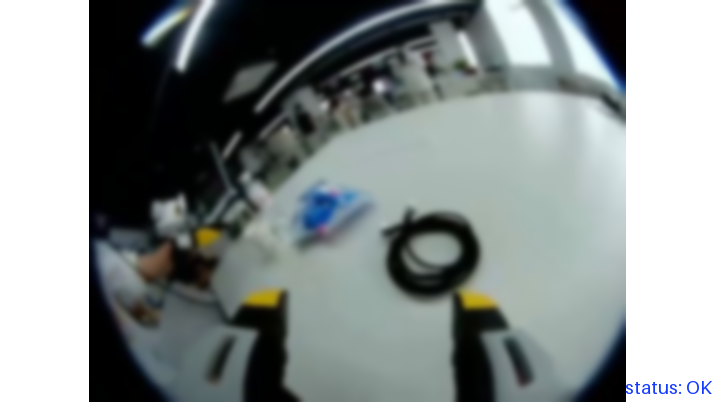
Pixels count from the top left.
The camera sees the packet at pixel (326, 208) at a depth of 34.0 centimeters.
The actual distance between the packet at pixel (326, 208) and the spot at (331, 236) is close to 5.9 centimeters.
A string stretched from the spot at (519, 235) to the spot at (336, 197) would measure 29.5 centimeters.
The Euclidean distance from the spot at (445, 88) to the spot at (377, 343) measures 326.1 centimeters.
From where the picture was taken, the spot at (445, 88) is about 222.5 centimeters away.
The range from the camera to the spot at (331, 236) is 31.1 centimeters.
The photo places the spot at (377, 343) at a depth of 14.1 centimeters.
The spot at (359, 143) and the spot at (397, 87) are 278.3 centimeters apart.
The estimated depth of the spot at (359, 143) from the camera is 72.5 centimeters.
